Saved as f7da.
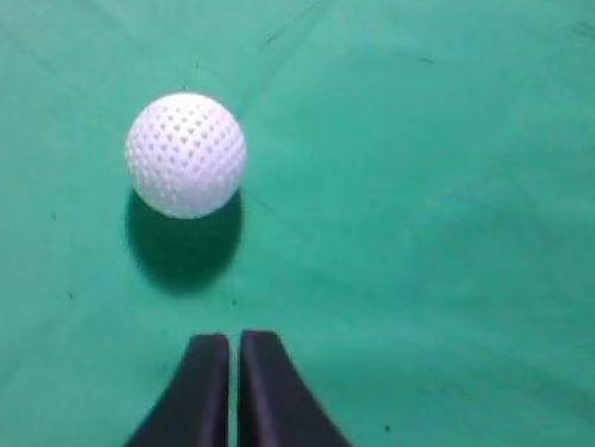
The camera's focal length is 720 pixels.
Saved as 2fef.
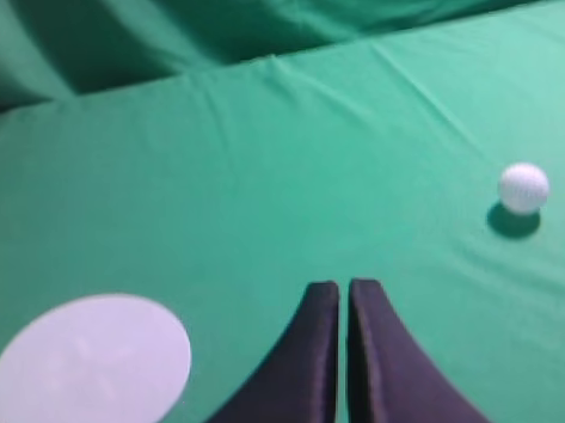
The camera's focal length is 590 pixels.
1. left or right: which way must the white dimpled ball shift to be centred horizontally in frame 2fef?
left
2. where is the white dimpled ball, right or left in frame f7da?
left
